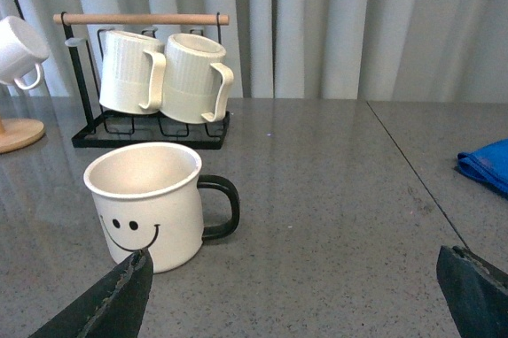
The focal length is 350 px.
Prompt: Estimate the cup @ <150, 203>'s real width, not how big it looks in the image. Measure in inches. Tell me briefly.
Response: Somewhere near 4.3 inches.

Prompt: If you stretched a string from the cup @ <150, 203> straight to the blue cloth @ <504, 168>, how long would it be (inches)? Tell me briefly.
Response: Around 16.2 inches, point to point.

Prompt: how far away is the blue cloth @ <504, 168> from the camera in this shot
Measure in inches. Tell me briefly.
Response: 16.6 inches from the camera.

